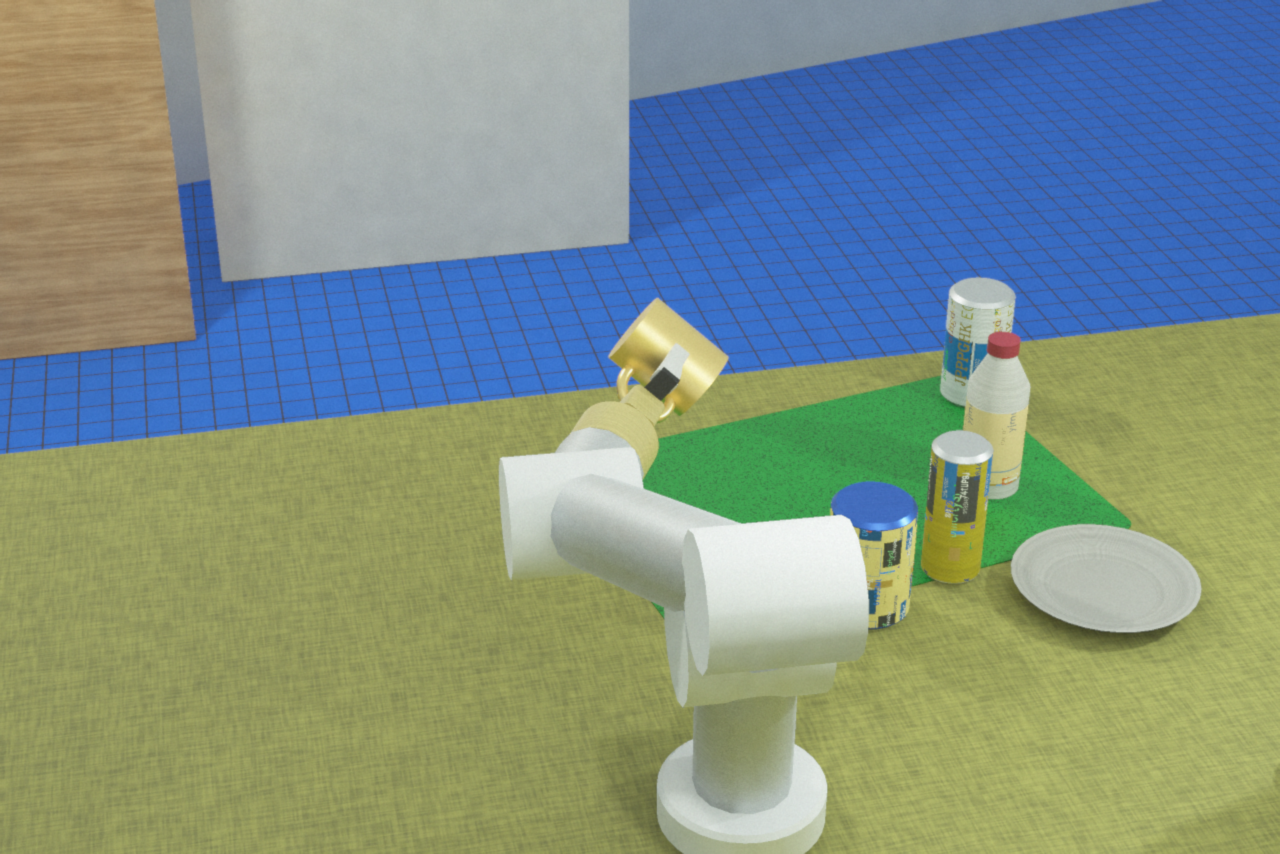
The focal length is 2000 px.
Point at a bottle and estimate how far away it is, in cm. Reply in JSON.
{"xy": [1000, 410], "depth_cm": 185.8}
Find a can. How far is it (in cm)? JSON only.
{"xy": [956, 507], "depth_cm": 174.0}
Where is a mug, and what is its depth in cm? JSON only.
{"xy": [655, 347], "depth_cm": 176.4}
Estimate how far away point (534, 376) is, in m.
3.378
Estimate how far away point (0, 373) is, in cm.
337.9
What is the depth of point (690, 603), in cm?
135.3
